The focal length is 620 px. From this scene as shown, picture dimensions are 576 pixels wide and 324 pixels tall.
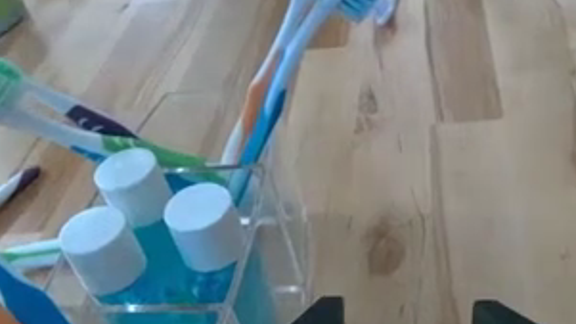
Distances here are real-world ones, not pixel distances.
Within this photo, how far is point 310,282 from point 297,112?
0.145 m

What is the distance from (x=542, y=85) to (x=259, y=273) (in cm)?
23.9

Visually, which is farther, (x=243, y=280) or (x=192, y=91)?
(x=192, y=91)

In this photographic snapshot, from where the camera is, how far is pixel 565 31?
0.417 metres

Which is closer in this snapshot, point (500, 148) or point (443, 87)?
point (500, 148)

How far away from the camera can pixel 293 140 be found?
0.387m

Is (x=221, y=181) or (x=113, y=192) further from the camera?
(x=221, y=181)

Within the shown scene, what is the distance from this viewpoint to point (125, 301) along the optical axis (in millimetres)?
215

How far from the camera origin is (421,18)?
1.541ft

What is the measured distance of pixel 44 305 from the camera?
0.204 m

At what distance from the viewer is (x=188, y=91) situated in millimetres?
459

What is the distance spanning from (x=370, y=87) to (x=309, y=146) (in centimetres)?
6.7

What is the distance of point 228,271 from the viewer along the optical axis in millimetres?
208

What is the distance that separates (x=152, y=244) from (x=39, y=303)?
42 mm

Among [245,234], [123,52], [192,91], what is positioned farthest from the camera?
[123,52]

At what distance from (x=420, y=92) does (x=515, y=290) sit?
6.60 inches

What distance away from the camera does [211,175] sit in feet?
0.846

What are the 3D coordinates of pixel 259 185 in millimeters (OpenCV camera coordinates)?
(-11, 9, 249)

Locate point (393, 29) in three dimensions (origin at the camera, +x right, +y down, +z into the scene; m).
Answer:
(0.079, -0.097, 0.466)

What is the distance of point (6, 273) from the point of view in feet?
0.659

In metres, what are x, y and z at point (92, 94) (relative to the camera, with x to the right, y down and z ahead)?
(-0.143, -0.048, 0.483)

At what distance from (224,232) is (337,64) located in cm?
26.5

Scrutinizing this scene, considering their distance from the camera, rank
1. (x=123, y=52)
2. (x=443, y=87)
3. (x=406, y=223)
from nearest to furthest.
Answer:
(x=406, y=223) < (x=443, y=87) < (x=123, y=52)
